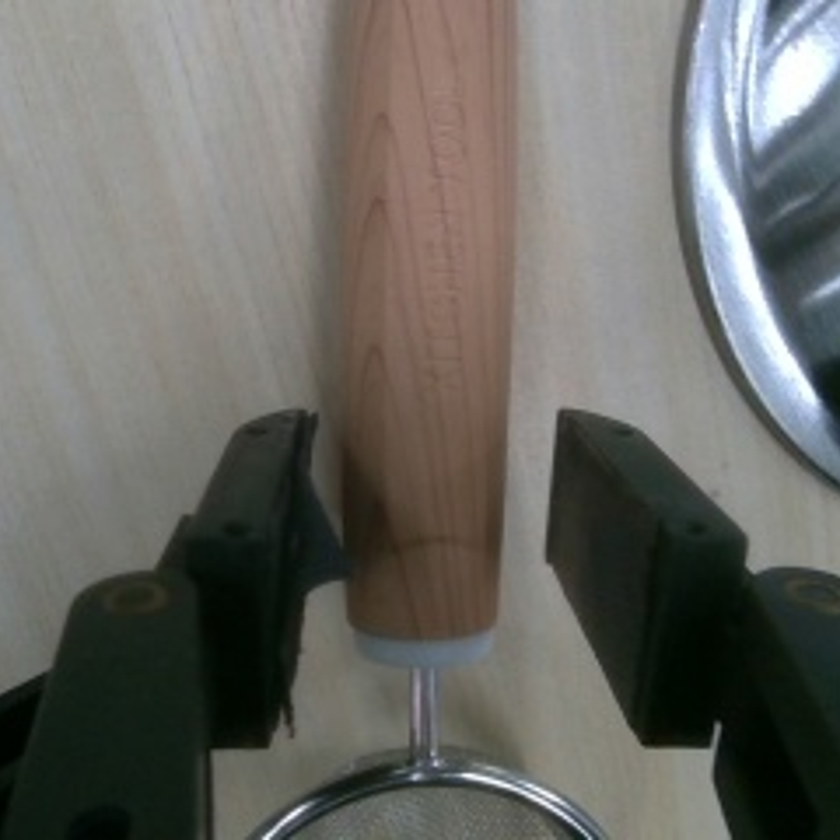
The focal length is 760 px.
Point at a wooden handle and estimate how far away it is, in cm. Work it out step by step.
Location: (428, 211)
Opposite edges: (348, 320), (509, 320)
Apparent size = 509 - 348 = 161 px
Actual size ≈ 2.3 cm
Depth = focal length × actual size / apparent size = 760 × 2.3 / 161 = 10.9 cm
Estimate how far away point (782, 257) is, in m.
0.125
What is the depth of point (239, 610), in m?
0.070
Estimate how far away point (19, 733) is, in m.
0.064
